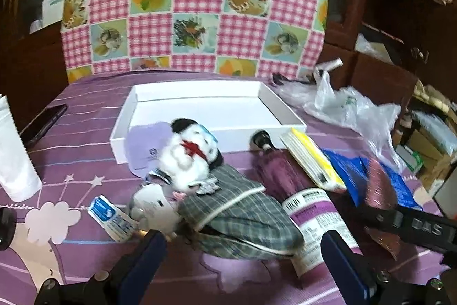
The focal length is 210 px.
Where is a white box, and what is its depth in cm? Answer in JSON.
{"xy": [234, 109], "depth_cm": 38.4}
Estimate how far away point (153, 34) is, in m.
0.43
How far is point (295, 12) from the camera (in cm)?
42.3
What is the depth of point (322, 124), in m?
0.39
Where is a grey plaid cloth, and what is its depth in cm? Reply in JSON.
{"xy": [253, 228], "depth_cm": 14.2}
